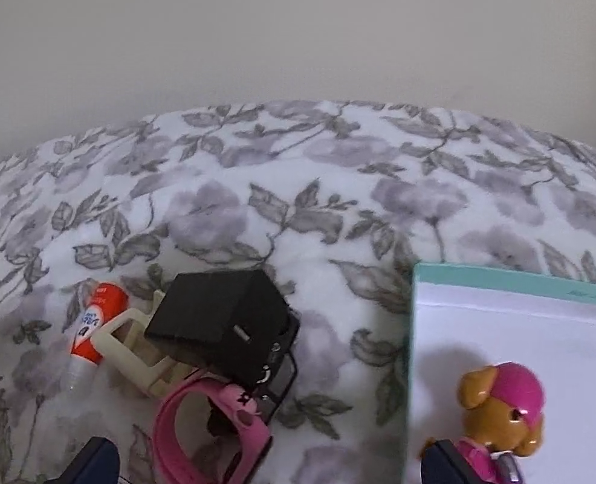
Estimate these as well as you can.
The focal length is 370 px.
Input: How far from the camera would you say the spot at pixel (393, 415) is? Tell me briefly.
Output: 16.2 centimetres, roughly.
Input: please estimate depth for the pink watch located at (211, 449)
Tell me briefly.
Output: 15.7 centimetres, roughly.
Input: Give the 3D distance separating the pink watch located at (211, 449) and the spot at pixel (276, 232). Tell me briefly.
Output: Close to 14.3 centimetres.
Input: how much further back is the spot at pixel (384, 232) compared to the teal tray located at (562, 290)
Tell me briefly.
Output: Something like 6.5 centimetres.
